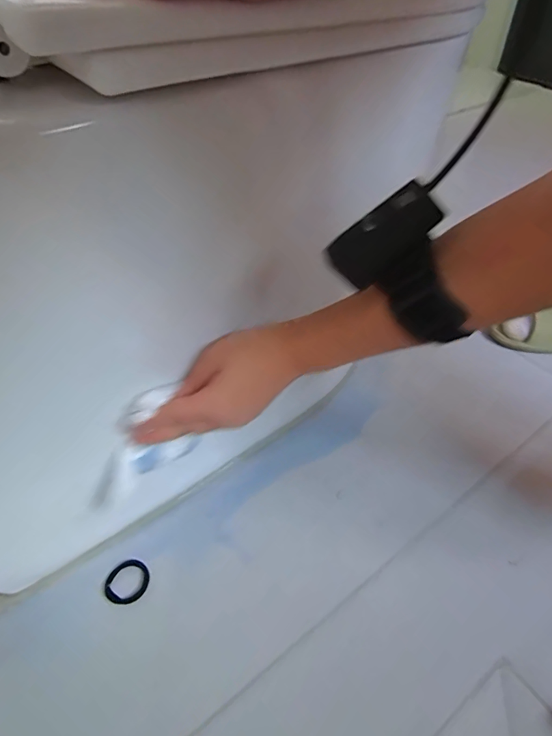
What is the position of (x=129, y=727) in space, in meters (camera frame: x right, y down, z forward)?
(-0.114, 0.280, 0.348)

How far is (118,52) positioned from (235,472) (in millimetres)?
403

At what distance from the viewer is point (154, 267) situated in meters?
0.31

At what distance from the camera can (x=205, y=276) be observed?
328mm

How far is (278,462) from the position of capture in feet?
1.69

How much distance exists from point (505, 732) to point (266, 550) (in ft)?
0.77

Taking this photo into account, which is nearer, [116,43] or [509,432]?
[116,43]

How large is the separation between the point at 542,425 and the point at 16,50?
610mm

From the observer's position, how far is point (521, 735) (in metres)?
0.34

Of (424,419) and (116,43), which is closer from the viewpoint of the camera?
(116,43)

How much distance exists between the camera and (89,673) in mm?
374

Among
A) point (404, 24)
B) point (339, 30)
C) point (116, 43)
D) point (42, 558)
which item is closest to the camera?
point (116, 43)

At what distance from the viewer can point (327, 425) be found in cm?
55.0

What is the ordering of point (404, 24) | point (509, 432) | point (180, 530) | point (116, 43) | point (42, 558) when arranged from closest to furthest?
point (116, 43)
point (404, 24)
point (42, 558)
point (180, 530)
point (509, 432)

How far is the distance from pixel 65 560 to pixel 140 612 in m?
0.09

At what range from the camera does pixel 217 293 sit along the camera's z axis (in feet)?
1.12

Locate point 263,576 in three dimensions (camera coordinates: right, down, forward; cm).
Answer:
(-1.2, 20.0, 42.8)

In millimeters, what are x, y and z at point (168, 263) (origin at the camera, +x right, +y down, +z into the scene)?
(-75, -73, 311)

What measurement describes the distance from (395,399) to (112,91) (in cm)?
46.6

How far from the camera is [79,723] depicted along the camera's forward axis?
0.35 m

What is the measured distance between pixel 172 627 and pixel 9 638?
0.14 m

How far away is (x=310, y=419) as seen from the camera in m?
0.56

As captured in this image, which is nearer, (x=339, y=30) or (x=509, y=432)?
(x=339, y=30)
